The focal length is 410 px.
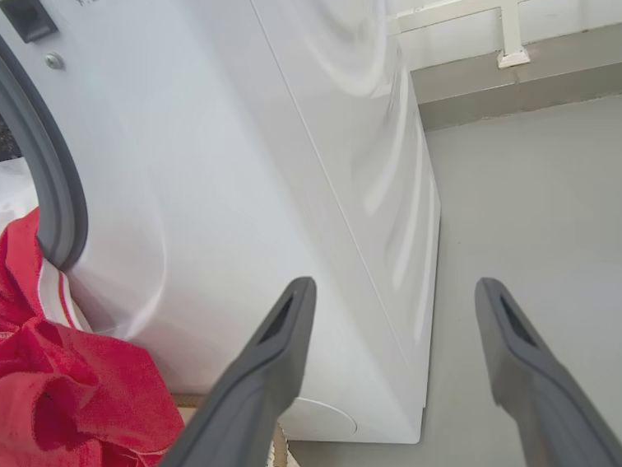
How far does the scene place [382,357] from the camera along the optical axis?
33.9cm

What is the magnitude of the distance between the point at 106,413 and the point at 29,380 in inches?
2.40

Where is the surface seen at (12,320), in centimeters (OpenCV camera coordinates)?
(-24.3, 7.3, 36.8)

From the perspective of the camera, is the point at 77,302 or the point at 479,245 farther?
the point at 479,245

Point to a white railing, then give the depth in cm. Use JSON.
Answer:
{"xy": [514, 2], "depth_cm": 86.9}

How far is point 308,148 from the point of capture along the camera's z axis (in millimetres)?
262

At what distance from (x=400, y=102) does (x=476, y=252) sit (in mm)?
269

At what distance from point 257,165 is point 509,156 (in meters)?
0.717

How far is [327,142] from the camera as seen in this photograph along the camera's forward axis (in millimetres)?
290

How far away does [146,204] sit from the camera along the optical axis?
0.277 meters

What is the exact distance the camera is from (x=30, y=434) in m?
0.307

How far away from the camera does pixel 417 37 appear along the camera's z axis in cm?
103.2

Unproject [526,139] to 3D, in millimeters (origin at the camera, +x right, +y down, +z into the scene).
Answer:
(454, -202, 808)

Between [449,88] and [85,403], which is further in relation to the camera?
[449,88]

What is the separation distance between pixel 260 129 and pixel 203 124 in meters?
0.027

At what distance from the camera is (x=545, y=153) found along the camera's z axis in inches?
29.36

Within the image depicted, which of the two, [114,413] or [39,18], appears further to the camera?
[114,413]

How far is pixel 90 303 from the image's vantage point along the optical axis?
0.391m
